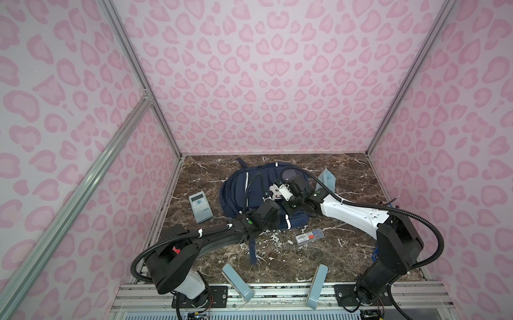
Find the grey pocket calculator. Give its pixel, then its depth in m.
(202, 211), 0.970 m
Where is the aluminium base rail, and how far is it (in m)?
(289, 302), 0.737 m
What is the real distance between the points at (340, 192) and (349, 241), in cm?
25.8
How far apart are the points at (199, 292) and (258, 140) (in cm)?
82.1
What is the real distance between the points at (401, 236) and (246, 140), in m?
0.903
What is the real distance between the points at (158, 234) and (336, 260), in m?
0.802
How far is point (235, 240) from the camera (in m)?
0.583
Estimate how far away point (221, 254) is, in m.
0.857
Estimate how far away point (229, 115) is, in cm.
106.8
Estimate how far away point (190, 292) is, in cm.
60.1
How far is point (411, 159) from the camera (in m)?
0.937
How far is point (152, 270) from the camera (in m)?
0.447
